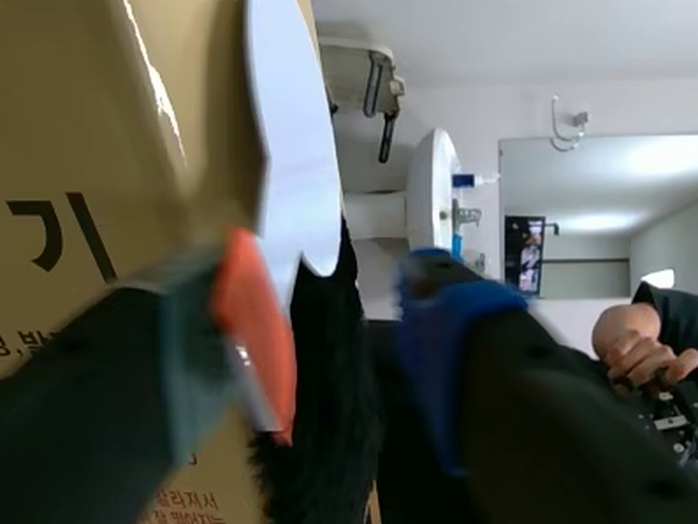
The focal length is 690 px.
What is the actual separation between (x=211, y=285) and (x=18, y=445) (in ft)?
0.120

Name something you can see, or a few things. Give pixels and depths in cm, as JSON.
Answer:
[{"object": "disc", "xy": [287, 132], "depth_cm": 15.0}]

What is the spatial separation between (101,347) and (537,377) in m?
0.050

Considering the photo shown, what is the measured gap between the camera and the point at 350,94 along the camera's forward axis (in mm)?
2438

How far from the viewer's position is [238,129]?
0.138m

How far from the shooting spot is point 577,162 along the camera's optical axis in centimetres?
249.0

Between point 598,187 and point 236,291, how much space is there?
8.869 ft

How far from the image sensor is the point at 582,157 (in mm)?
2458

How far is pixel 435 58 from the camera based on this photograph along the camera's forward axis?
7.435 ft

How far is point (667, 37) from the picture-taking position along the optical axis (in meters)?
2.019

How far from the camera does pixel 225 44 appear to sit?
135 millimetres

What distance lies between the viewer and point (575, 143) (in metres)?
2.403

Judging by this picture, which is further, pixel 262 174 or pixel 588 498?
pixel 262 174

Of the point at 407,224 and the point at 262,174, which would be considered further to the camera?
the point at 407,224

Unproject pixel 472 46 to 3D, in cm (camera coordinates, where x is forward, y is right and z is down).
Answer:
(216.9, 39.4, -68.9)

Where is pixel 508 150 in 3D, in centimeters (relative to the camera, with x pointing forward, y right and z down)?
(248.0, 58.4, -40.8)

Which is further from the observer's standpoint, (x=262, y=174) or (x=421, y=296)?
(x=262, y=174)

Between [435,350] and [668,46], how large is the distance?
230.8 centimetres
